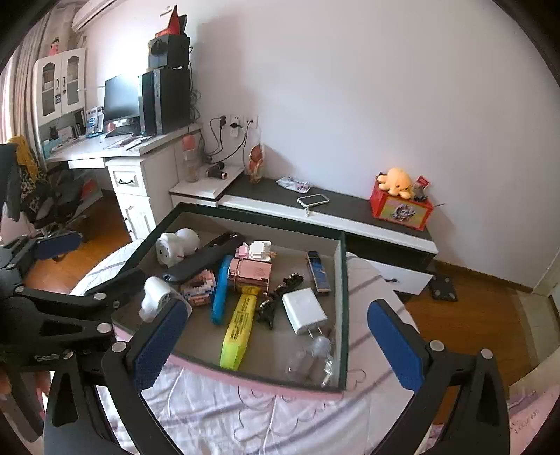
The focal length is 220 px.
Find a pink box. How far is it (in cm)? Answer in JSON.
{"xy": [250, 271], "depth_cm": 26.7}
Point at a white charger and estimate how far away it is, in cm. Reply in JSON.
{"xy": [304, 309], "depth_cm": 24.6}
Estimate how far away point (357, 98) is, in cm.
88.1
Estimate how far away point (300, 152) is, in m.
1.15
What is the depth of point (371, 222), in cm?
102.1
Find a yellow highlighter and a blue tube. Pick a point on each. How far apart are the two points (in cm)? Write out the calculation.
Yellow highlighter: pixel (240, 323), depth ≈ 23.3 cm
Blue tube: pixel (220, 290), depth ≈ 25.4 cm
Gap in the image plane ≈ 4.3 cm
Depth gap = 25.4 - 23.3 = 2.1 cm
Total distance = sqrt(gap in the image plane^2 + depth gap^2) = sqrt(4.3^2 + 2.1^2) = 4.8 cm
